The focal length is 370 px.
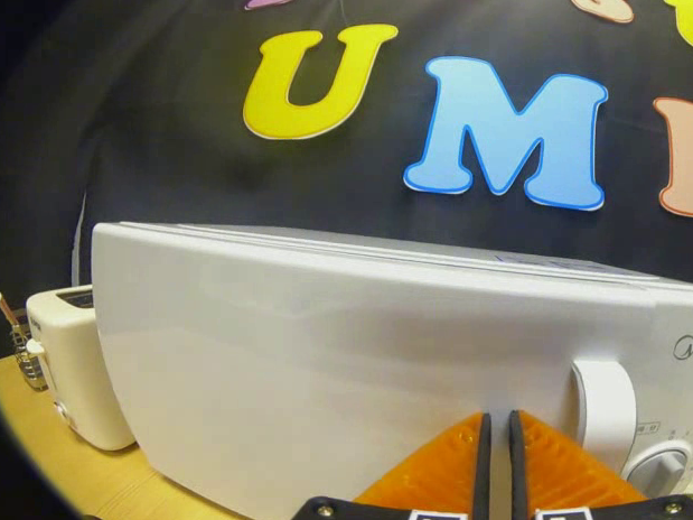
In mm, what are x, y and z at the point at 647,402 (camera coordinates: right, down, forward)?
(122, 74, 107)

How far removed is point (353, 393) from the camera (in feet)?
0.462

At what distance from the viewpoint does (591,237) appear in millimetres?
505

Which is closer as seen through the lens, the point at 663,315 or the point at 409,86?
the point at 663,315

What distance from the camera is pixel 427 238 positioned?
0.584 metres

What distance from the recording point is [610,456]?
91 mm

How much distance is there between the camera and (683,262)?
447 millimetres

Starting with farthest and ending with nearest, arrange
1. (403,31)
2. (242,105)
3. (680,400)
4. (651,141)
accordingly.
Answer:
(242,105) → (403,31) → (651,141) → (680,400)

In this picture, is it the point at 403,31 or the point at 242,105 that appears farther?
the point at 242,105

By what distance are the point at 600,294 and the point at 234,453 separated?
7.83 inches

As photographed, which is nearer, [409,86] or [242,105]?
[409,86]

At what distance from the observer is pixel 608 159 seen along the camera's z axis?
50.0cm

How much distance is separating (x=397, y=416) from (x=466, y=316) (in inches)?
2.20

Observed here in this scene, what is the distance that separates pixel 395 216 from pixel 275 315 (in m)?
0.478

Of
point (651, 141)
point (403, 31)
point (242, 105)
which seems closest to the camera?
point (651, 141)

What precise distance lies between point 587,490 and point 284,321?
0.126m

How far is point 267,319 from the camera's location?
0.492 ft

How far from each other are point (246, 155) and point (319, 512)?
2.356 ft

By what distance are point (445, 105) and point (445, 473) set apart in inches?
25.34

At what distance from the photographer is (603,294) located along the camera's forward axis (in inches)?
4.44

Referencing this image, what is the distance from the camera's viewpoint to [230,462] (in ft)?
0.553

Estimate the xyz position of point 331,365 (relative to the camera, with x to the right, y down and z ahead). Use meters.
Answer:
(-0.008, 0.047, 0.142)

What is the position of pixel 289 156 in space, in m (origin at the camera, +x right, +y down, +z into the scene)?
(-0.120, -0.215, 0.666)
